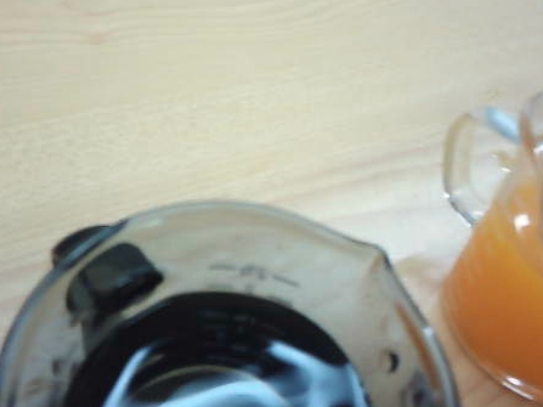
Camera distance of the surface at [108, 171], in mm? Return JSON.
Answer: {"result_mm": 180}
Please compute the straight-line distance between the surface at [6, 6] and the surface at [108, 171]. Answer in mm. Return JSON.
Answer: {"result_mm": 120}
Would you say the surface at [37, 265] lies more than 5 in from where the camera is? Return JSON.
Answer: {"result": true}
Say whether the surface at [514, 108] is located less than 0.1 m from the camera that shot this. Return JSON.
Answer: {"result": false}
